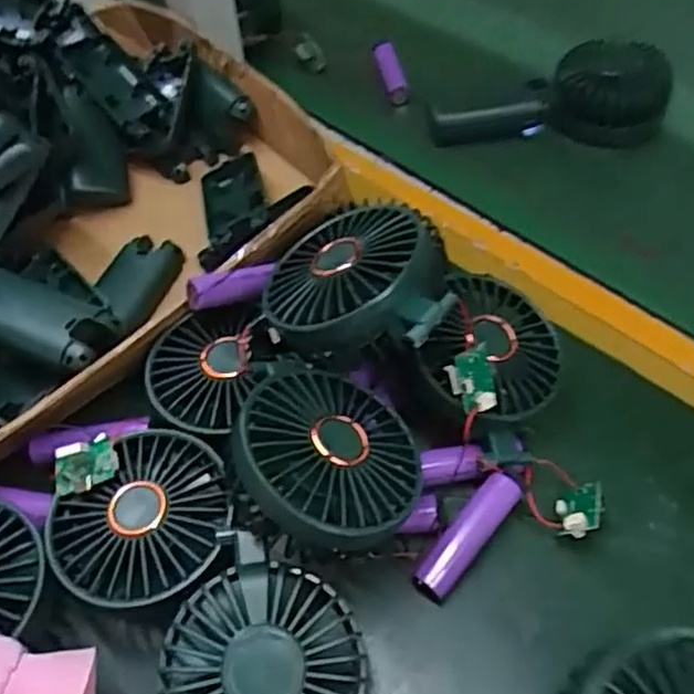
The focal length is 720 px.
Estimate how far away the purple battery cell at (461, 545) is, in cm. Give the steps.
Endpoints: (511, 476), (424, 592)
Real span ≈ 7.1 cm
Apparent span = √((511 − 424)² + (592 − 476)²) = 145 px
Distance = focal length × real span / apparent span = 720 × 7.1 / 145 = 35.3 cm
